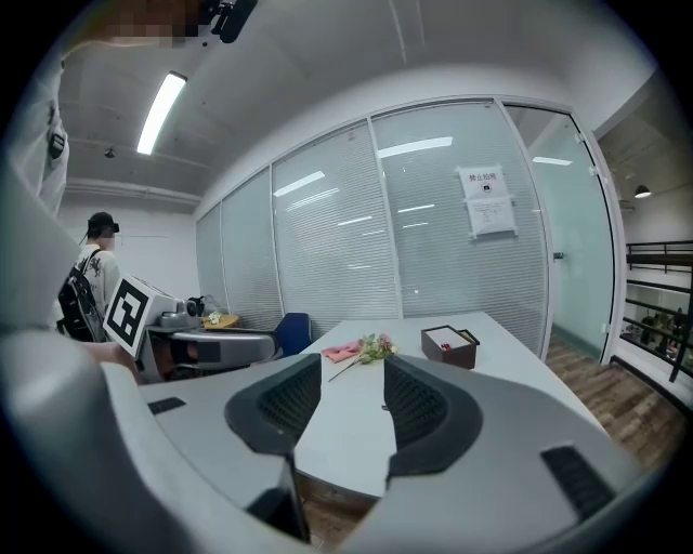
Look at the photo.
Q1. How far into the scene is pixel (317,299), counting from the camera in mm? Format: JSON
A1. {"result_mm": 1349}

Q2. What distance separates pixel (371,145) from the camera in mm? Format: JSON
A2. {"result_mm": 1065}

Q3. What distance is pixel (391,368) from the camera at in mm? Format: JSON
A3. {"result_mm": 100}

